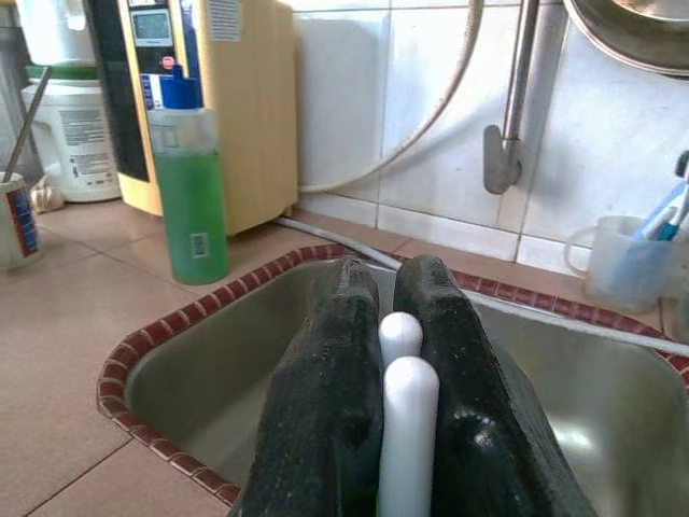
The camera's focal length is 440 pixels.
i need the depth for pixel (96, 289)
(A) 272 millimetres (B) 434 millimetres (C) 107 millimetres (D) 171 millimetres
(B)
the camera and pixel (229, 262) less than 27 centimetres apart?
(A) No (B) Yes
(A)
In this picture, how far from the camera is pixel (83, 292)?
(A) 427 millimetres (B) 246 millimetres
(A)
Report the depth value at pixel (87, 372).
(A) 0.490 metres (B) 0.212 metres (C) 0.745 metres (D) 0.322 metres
(D)
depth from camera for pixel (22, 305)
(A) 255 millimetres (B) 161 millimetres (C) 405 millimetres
(C)
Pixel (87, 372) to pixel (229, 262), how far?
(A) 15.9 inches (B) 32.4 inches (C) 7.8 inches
(C)
